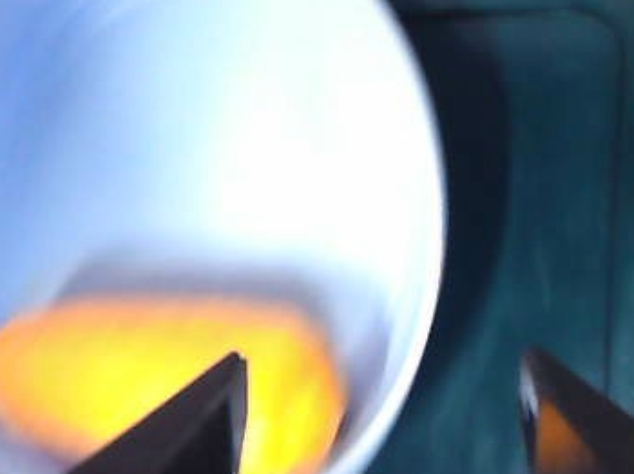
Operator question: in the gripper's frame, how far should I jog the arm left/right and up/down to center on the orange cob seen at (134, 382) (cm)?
6.9 left / 6.1 down
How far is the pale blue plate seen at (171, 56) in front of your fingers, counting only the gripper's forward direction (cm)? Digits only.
16.6
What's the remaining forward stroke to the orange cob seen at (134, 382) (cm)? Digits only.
8.5
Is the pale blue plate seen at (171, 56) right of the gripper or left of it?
left
